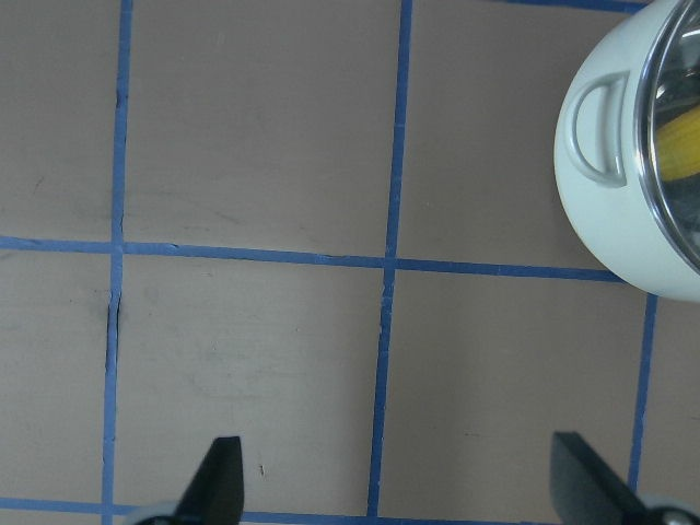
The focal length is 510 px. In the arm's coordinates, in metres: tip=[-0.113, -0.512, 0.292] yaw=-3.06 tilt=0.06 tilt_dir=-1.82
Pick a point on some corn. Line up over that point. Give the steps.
Corn: at (679, 136)
Spot straight below the gripper: (360, 313)
Gap right in the picture ≈ 0.236 m
Gap up in the picture ≈ 0.141 m
Picture right, in the arm's axes = (cos(yaw), sin(yaw)) = (cos(-3.06), sin(-3.06)) = (-0.997, -0.082)
Picture up, in the arm's axes = (-sin(yaw), cos(yaw)) = (0.082, -0.997)
Move = gap right · picture right + gap up · picture up = 0.236 · (-0.997, -0.082) + 0.141 · (0.082, -0.997) = (-0.224, -0.160) m
Target = tip + move = (-0.113, -0.512) + (-0.224, -0.160) = (-0.337, -0.672) m
Length of the move = √((-0.224)² + (-0.160)²) = 0.275 m
Lined up before moving (within 0.02 m)? 0.275 ≥ 0.02, so no
